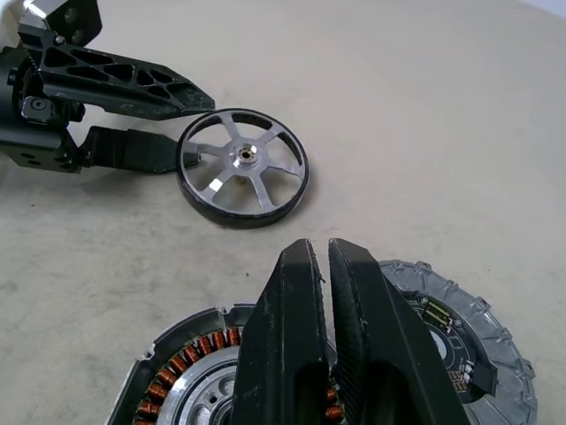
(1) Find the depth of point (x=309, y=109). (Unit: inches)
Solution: 10.7 inches.
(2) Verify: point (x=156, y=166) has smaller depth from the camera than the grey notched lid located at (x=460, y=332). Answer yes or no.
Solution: No.
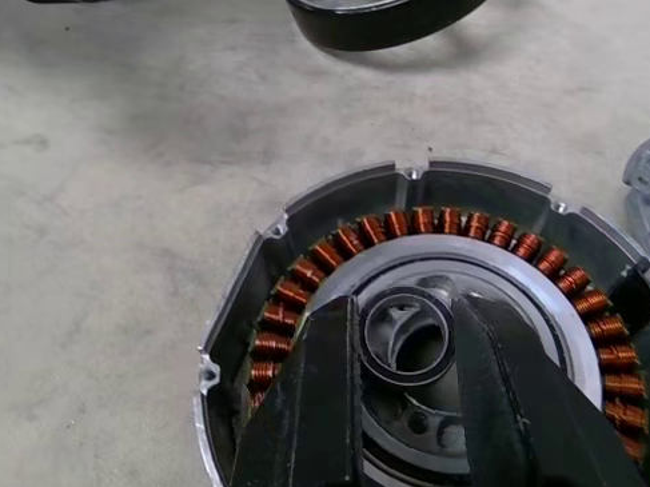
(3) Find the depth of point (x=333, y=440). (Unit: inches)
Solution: 2.3 inches.
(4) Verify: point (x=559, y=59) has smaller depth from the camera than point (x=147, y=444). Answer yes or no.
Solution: No.
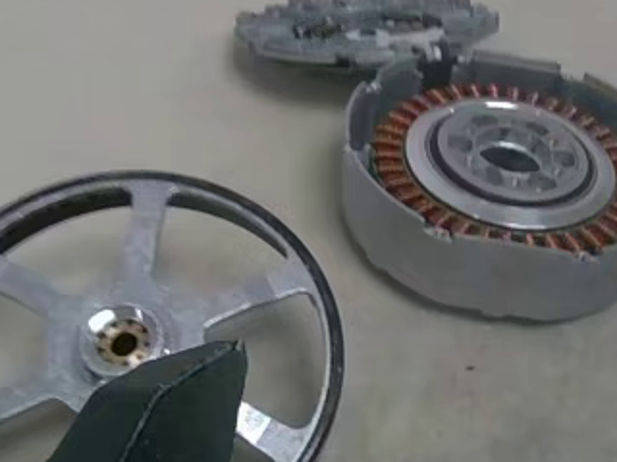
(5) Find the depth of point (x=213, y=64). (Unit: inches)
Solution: 9.0 inches.
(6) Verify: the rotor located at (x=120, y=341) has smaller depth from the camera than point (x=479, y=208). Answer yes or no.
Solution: Yes.
